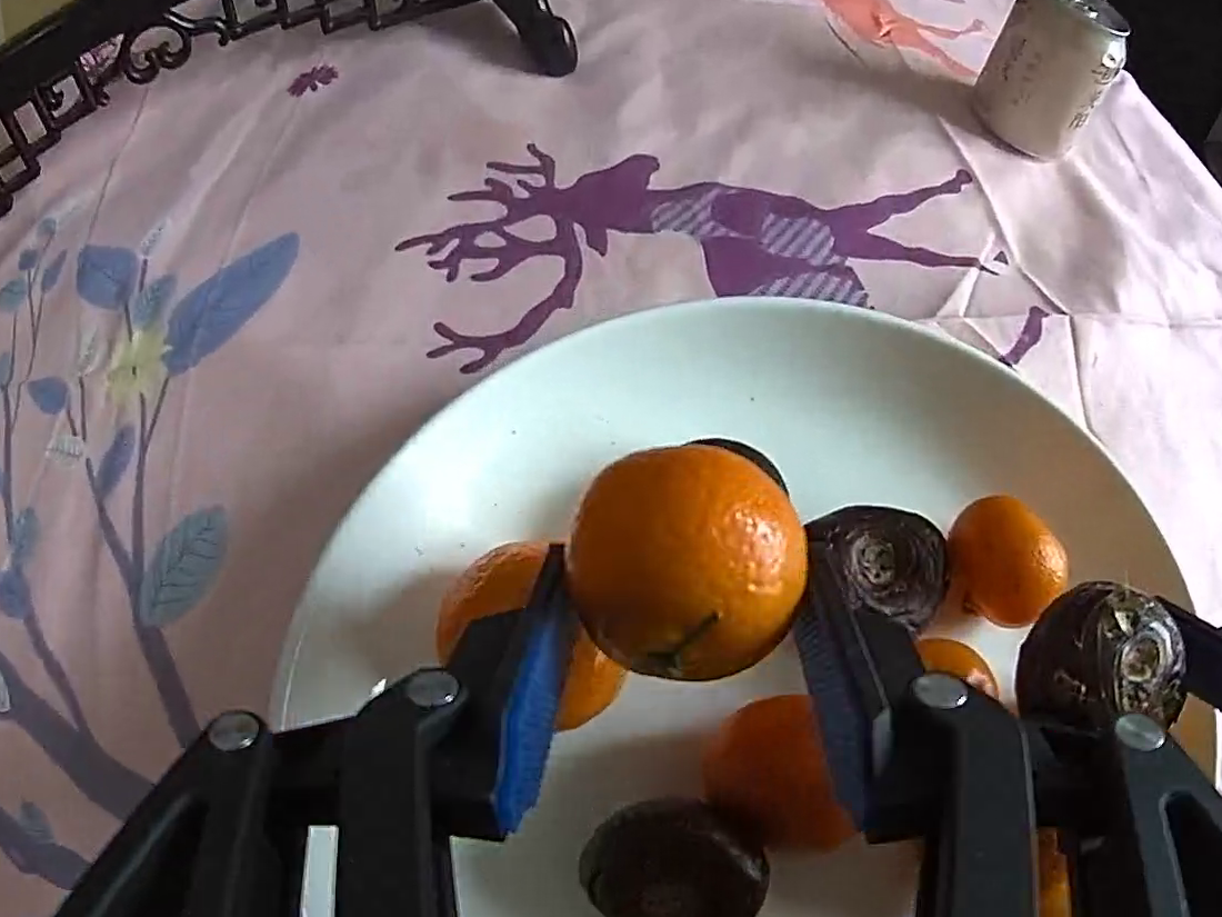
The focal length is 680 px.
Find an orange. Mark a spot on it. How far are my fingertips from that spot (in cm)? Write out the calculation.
Where the fingertips would meet: pixel (683, 564), depth ≈ 13.1 cm
Orange: pixel (685, 551), depth ≈ 9.6 cm
Ahead = object depth - fingertip depth = 9.6 - 13.1 = -3.5 cm
Right of the fingertips ≈ 0.0 cm
Down from the fingertips ≈ -1.1 cm
Total distance = √(ahead² + right² + down²) = √((-3.5)² + 0.0² + (-1.1)²) = 3.7 cm
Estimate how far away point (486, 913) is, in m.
0.123
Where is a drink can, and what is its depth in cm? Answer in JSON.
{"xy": [1057, 59], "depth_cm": 27.0}
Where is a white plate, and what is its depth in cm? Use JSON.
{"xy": [864, 406], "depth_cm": 19.9}
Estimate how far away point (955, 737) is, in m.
0.067
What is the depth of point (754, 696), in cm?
16.4
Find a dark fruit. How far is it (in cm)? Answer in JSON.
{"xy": [668, 873], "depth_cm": 11.6}
